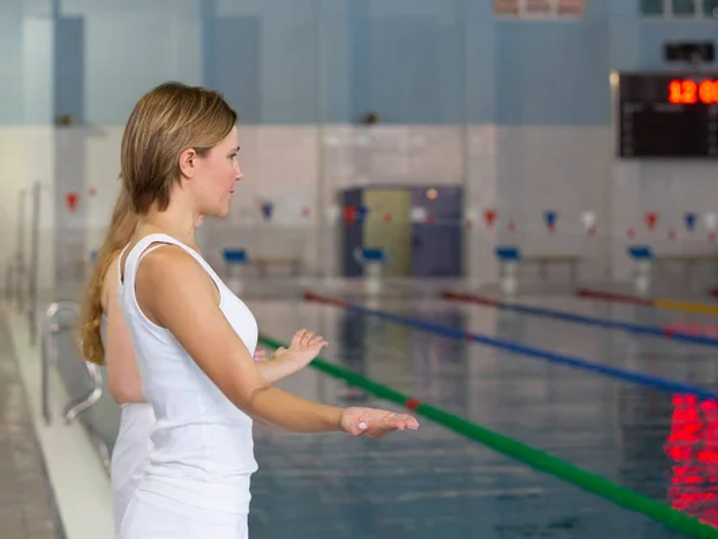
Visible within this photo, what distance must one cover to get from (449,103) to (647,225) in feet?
12.1

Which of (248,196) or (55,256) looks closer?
(55,256)

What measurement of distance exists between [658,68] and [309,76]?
18.5 feet

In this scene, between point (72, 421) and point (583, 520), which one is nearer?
point (583, 520)

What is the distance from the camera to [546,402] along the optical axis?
8.94 metres

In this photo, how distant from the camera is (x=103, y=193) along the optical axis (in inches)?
730

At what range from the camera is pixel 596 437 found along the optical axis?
7.42 m

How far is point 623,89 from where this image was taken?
21259 mm

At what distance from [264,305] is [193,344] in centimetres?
1680

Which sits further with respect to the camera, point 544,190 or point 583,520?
point 544,190

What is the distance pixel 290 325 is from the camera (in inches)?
607

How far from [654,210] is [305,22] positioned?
629 cm

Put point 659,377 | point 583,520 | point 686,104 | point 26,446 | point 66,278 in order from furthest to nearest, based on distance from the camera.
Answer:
1. point 686,104
2. point 66,278
3. point 659,377
4. point 26,446
5. point 583,520

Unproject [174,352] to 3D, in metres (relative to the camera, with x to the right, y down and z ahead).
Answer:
(-0.27, 0.12, 2.15)

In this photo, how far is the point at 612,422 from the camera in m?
8.00

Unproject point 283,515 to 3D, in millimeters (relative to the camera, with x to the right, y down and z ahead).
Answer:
(-276, 898, 5404)

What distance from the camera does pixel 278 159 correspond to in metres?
22.6

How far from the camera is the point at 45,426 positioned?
7885 mm

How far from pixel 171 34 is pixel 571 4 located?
6941mm

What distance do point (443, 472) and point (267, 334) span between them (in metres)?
7.82

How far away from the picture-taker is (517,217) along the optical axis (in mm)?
23126

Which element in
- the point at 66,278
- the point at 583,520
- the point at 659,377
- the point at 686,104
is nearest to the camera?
the point at 583,520

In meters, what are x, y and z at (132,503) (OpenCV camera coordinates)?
(-0.34, 0.36, 2.25)
